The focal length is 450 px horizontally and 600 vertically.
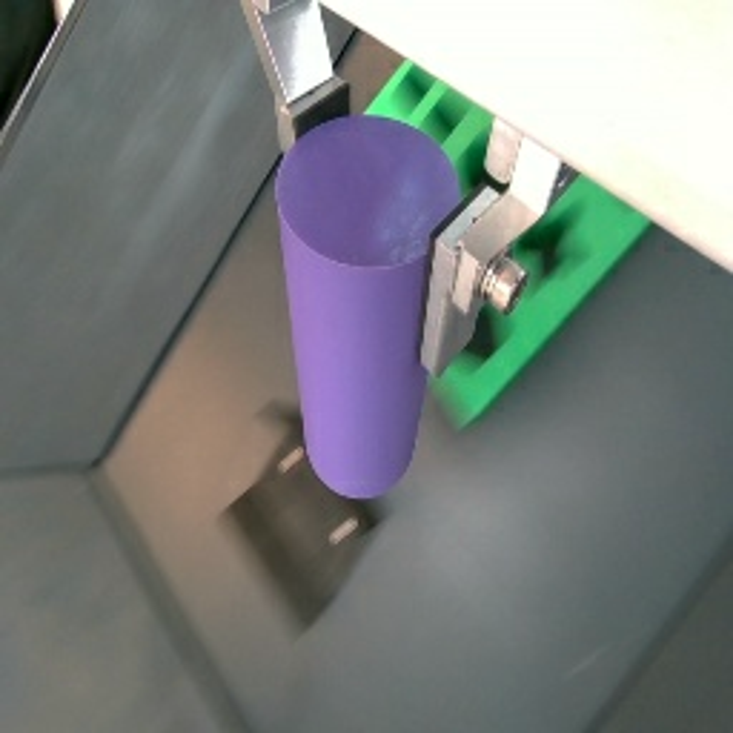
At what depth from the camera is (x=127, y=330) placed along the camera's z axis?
0.506 m

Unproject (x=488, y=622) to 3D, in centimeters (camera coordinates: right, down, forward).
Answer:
(11.5, 17.0, 39.2)

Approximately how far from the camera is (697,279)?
0.369 m

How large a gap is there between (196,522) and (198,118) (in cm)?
32.8

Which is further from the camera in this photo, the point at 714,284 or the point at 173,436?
the point at 173,436

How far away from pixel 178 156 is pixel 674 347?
49.2 centimetres

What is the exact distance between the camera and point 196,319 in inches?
20.47

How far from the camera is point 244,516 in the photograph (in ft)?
1.457

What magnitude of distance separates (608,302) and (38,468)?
62.8cm

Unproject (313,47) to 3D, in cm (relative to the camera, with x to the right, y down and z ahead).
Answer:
(-1.3, -6.9, 12.8)

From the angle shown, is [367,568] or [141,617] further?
[141,617]

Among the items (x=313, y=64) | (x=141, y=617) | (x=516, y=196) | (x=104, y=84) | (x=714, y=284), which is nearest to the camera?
(x=516, y=196)

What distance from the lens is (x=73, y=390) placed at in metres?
0.507

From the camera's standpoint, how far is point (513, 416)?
0.403 m

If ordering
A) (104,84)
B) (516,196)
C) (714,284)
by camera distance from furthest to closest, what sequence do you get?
(104,84) > (714,284) > (516,196)

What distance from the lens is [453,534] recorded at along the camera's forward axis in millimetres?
409

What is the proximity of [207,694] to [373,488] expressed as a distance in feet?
1.252

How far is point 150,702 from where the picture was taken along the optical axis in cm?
43.9

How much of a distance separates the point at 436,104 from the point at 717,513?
34.4cm

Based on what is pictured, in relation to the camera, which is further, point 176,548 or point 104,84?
point 176,548

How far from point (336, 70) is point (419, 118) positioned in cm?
14.4

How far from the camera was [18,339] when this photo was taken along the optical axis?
0.479 meters

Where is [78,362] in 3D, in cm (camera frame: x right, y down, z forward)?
(-31.6, -0.3, 50.1)
